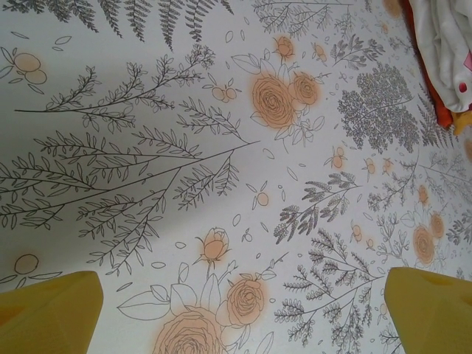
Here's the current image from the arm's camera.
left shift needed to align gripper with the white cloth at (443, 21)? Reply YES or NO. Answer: NO
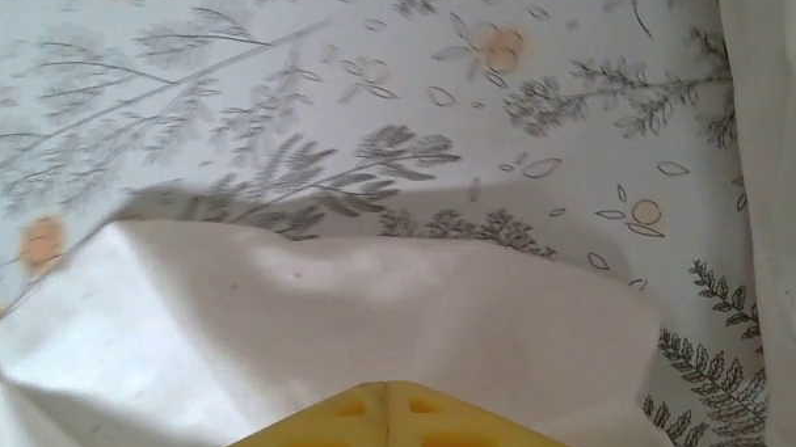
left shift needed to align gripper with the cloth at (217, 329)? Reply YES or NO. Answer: YES
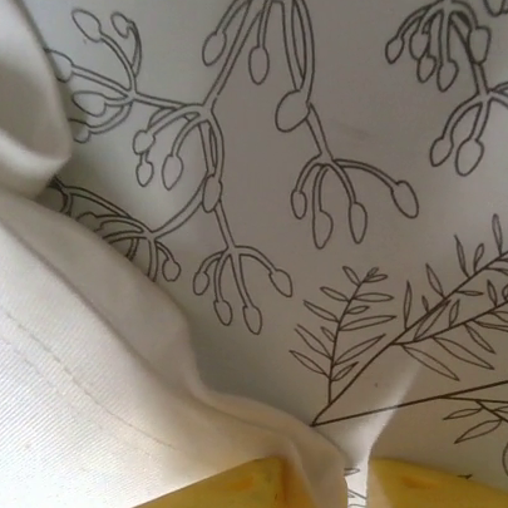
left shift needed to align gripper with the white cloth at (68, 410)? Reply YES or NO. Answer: YES
